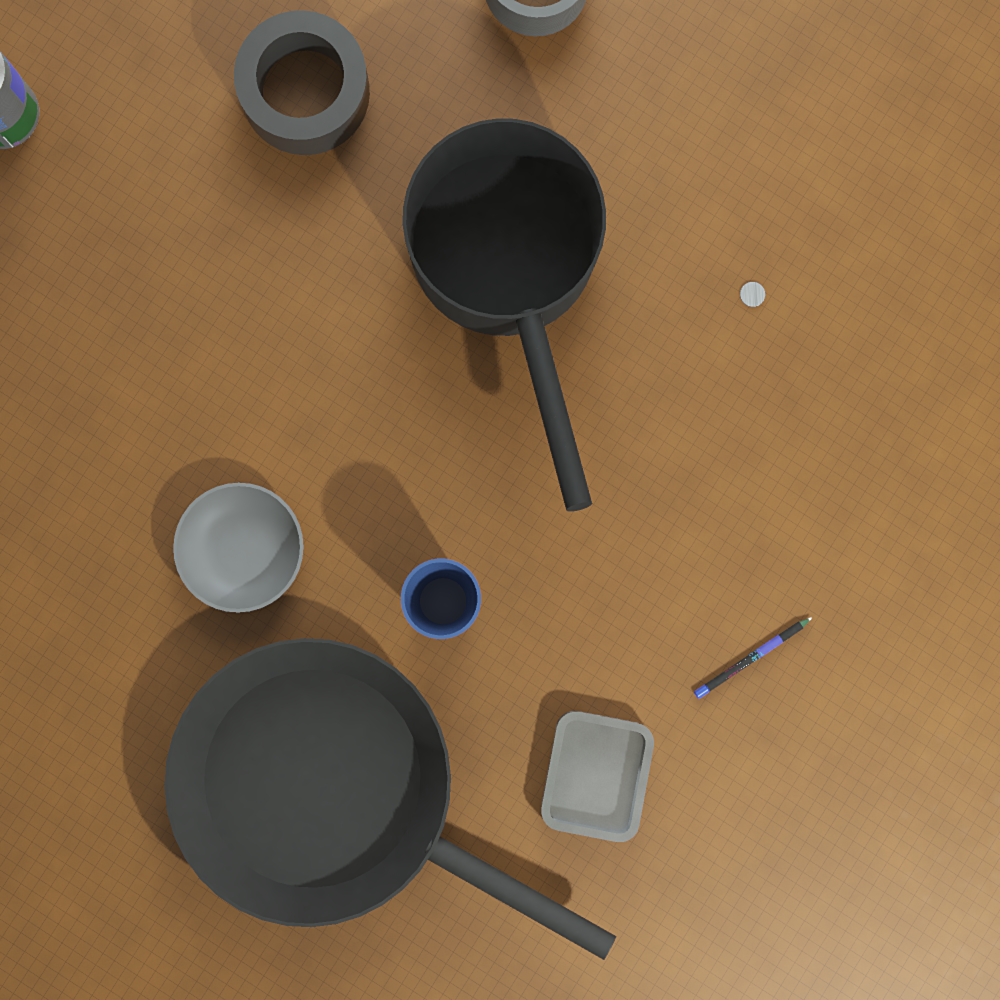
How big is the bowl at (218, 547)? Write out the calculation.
Actual size ≈ 11.1 cm
Edges: (173, 547), (302, 547)
Size in pixels = 302 - 173 = 129 px
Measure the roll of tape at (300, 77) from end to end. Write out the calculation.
Actual size ≈ 12.3 cm
Edges: (286, 12), (317, 153)
Size in pixels = √((317 - 286)² + (153 - 12)²) = 144 px
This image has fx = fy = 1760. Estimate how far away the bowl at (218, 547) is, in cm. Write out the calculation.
Distance = focal length · actual size / size in pixels = 1760 · 11.1 / 129 = 151.4 cm
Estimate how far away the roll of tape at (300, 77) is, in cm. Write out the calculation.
Distance = focal length · actual size / size in pixels = 1760 · 12.3 / 144 = 150.3 cm
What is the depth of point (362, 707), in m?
1.522
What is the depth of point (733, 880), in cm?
151.7
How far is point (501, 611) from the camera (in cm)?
153.4
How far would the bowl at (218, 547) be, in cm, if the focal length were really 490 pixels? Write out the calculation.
Distance = focal length · actual size / size in pixels = 490 · 11.1 / 129 = 42.2 cm
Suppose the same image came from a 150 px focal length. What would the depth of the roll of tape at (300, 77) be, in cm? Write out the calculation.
Distance = focal length · actual size / size in pixels = 150 · 12.3 / 144 = 12.8 cm
